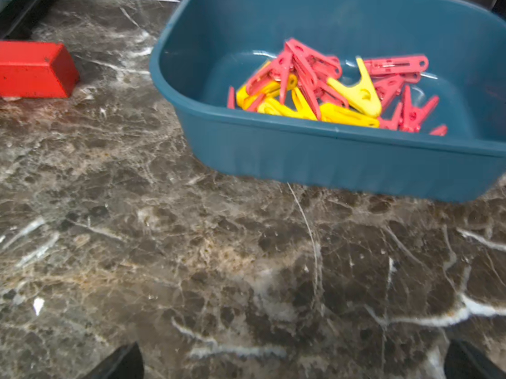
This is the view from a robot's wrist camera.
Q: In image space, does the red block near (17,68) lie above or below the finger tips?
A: above
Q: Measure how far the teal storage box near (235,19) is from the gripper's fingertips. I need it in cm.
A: 25.5 centimetres
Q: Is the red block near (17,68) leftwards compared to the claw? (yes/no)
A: yes
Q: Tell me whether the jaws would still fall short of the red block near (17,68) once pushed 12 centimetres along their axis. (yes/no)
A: yes
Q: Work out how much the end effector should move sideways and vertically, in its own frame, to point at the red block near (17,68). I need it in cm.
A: 20.1 centimetres left, 5.8 centimetres up
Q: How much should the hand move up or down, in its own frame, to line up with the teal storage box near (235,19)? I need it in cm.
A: 8.7 centimetres up
